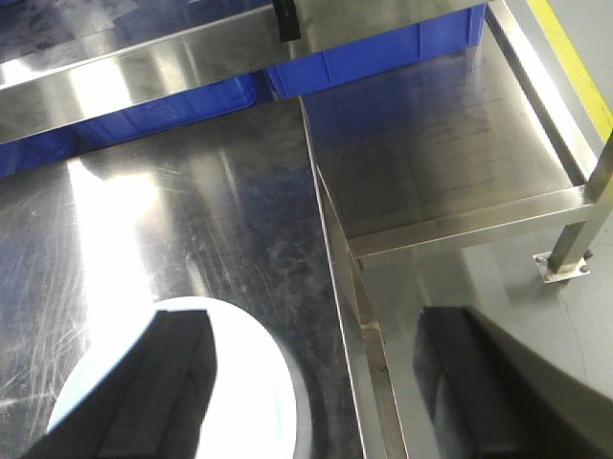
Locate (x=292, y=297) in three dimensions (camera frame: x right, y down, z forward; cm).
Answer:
(-1.2, 6.6, 36.6)

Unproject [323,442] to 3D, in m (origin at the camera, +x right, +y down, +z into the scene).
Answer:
(0.009, 0.149, 0.309)

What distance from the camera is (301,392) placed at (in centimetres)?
32.8

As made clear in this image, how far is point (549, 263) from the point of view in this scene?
1.041m

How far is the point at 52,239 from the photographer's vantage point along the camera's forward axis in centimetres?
45.5

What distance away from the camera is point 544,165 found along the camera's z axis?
0.830 meters

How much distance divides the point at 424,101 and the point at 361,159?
18.2cm

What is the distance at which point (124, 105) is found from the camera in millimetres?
452

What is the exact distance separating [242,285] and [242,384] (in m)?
0.078

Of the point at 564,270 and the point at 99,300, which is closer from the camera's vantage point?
the point at 99,300

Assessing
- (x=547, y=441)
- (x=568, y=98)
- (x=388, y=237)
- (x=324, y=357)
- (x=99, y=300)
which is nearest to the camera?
(x=547, y=441)

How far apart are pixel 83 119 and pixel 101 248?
0.127 m

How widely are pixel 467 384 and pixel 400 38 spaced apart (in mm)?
972

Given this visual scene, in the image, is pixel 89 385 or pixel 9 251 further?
pixel 9 251

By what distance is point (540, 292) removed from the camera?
107.8cm

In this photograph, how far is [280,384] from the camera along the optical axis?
32.3cm

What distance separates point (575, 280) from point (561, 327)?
4.55 inches

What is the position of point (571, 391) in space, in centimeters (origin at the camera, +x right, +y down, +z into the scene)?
(4.3, 2.9, 7.9)

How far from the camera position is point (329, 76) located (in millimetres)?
1031

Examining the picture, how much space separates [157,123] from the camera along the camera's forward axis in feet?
3.214

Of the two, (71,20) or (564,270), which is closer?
(71,20)

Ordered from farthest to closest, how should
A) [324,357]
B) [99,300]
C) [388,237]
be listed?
[388,237], [99,300], [324,357]

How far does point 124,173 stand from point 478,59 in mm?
796
